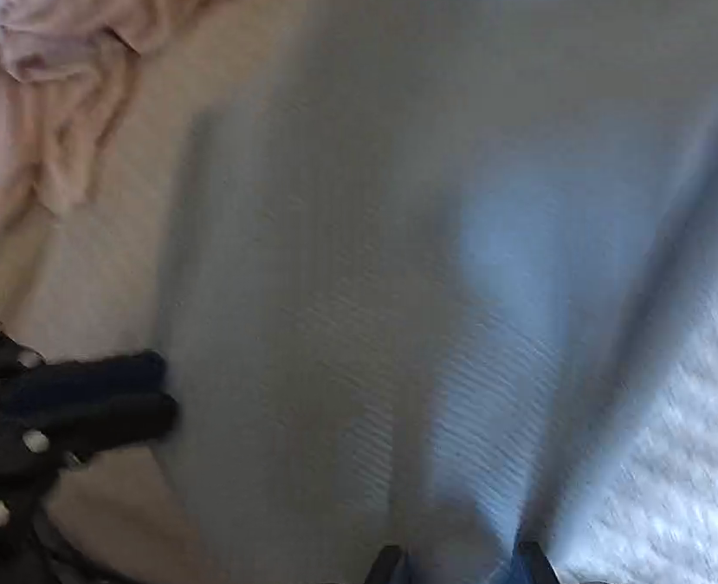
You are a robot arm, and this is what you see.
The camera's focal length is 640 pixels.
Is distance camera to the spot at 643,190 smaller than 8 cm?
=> No.
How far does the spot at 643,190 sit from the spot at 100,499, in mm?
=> Around 266 mm.
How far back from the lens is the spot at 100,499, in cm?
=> Roughly 27.8 cm from the viewpoint.
